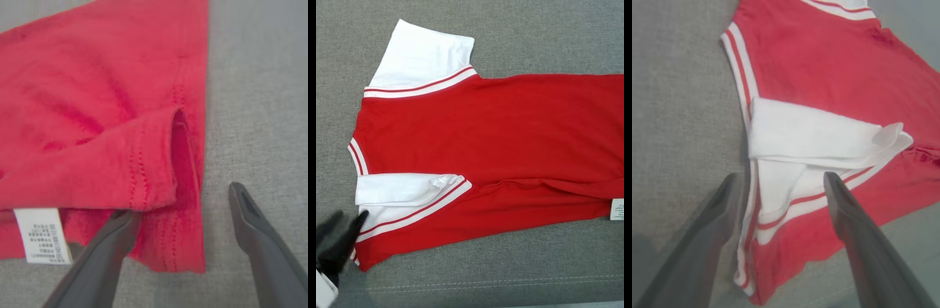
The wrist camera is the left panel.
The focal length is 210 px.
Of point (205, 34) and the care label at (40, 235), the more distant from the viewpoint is point (205, 34).
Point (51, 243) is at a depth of 103 mm.
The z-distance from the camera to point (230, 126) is 111 mm.
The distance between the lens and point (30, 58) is 199 mm.
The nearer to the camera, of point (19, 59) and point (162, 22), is point (162, 22).
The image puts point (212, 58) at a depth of 133 mm.
